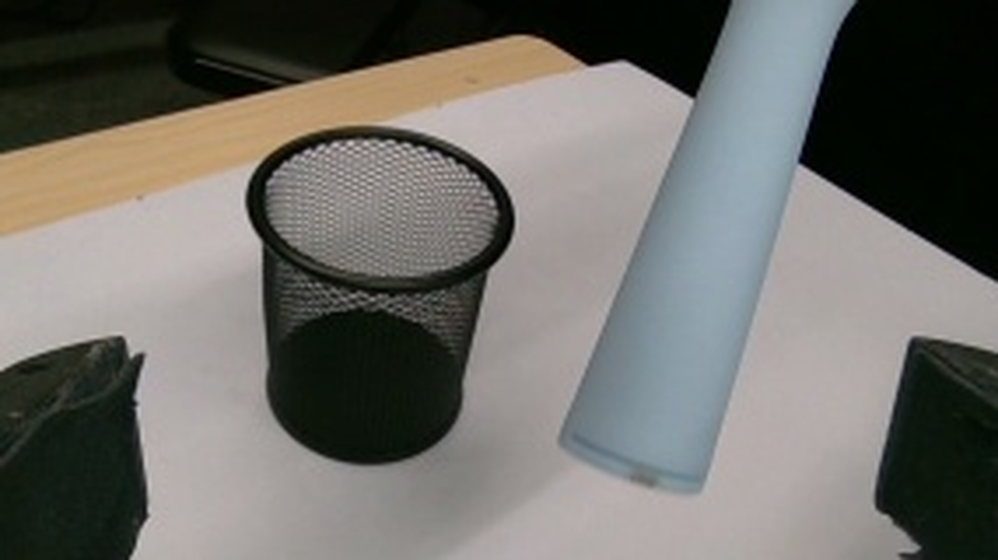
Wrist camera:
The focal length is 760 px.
the cup @ (383, 211) measured length - 5 inches
the cup @ (383, 211)_width - 3 inches
the cup @ (383, 211) depth value - 12 inches
